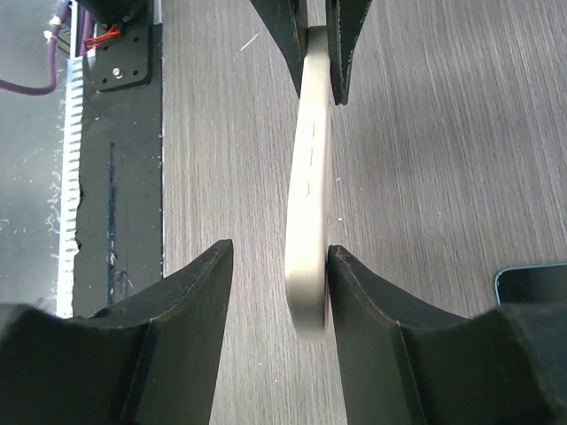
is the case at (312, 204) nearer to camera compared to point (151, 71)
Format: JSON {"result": true}
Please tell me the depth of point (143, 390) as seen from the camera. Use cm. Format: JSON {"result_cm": 6.3}
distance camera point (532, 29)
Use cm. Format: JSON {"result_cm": 27.1}
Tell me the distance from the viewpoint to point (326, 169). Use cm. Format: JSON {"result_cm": 13.2}
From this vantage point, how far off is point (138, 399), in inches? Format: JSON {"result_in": 2.5}
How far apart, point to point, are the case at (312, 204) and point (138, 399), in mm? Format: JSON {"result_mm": 75}
